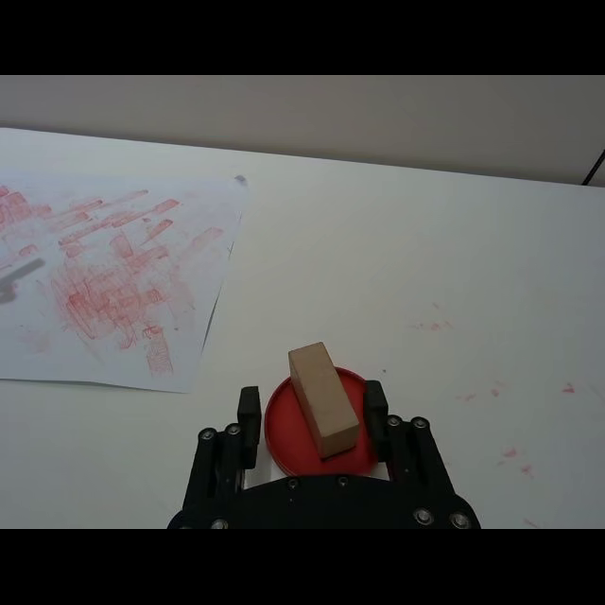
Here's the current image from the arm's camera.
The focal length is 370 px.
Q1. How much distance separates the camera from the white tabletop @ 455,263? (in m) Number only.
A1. 0.270

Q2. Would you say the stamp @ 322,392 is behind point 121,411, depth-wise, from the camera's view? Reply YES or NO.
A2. NO.

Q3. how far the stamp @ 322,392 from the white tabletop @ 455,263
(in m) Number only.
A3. 0.160

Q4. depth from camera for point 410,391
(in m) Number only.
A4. 0.216

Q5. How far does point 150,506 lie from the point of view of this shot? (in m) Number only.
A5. 0.176

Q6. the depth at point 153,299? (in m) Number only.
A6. 0.253

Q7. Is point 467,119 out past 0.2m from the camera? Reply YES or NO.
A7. YES.

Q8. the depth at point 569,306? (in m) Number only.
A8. 0.250

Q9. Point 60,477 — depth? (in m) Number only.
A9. 0.184

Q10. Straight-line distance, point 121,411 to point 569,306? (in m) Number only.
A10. 0.291

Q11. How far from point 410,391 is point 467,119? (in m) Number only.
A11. 0.232

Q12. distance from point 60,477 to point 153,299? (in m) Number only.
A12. 0.114

